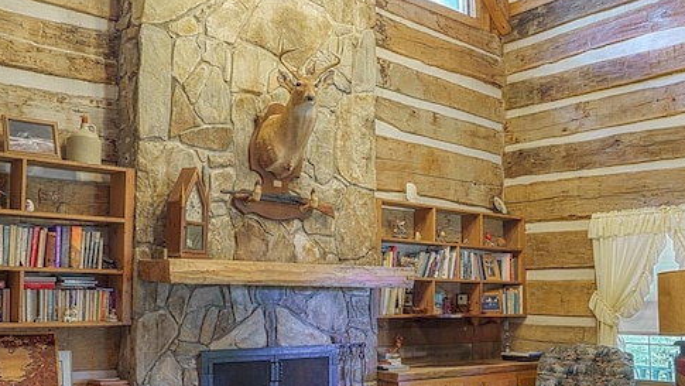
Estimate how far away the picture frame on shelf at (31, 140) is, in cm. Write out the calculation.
Endpoints: (3, 133), (59, 141)
Real span: about 31.8 cm
Apparent span = sqrt((59 - 3)^2 + (141 - 133)^2) = 57 px
Focal length: about 710 px
Depth = focal length * real span / apparent span = 710 * 31.8 / 57 = 396.1 cm
